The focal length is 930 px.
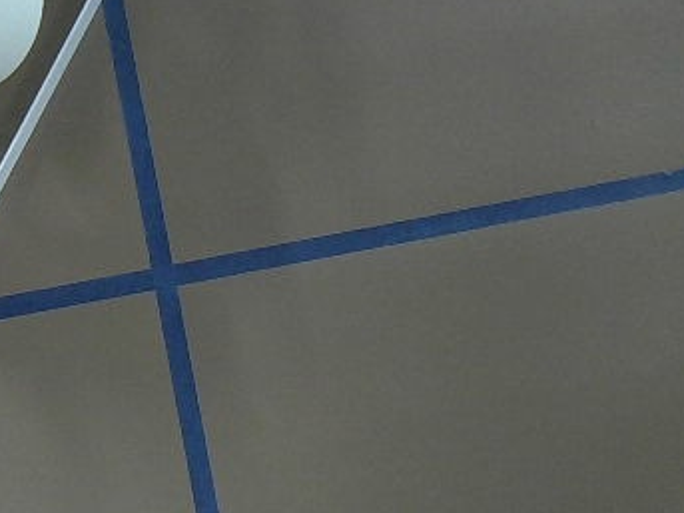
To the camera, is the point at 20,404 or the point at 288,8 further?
the point at 288,8

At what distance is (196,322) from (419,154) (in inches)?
4.98

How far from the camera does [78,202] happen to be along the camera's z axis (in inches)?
16.16

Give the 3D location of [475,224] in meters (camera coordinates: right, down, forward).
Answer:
(0.060, -0.014, 0.431)

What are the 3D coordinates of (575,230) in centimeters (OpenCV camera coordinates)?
(10.4, -1.1, 43.6)

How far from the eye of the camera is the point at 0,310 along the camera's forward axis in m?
0.399

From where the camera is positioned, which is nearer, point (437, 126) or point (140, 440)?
point (140, 440)

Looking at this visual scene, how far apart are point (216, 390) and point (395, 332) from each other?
0.084 metres

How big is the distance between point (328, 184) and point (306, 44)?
0.065m

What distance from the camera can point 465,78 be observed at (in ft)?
1.443

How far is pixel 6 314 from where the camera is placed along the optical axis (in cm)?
40.0

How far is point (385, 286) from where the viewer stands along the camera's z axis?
42.2cm

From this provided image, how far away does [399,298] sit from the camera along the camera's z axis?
422 millimetres

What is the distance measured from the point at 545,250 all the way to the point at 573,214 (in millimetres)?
21

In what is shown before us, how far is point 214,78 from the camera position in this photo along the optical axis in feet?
1.397

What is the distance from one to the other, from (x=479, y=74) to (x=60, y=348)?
22.6 centimetres

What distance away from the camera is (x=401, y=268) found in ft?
1.392

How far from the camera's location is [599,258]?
17.16 inches

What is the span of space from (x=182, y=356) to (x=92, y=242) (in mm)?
65

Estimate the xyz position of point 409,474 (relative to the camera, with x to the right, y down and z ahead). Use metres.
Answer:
(0.030, 0.097, 0.412)

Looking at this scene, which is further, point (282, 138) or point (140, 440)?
point (282, 138)
